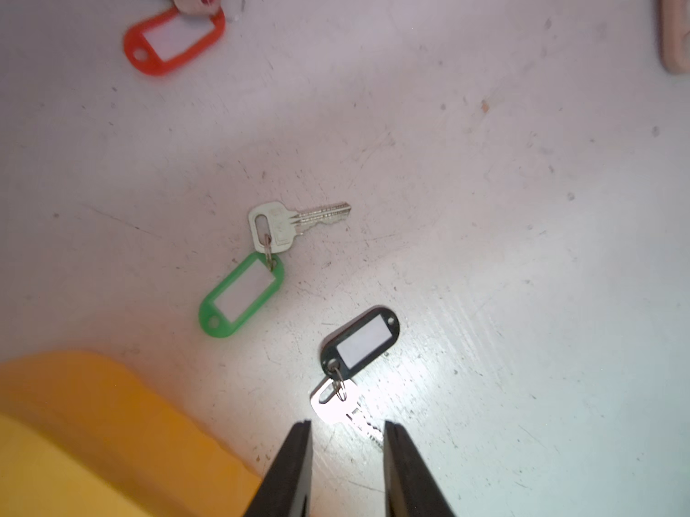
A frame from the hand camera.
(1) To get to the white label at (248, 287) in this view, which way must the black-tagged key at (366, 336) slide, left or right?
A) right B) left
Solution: B
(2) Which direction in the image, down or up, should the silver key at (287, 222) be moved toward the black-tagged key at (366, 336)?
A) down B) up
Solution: A
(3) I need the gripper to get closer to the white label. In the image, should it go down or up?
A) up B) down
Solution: A
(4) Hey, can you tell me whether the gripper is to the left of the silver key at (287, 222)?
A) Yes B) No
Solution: B
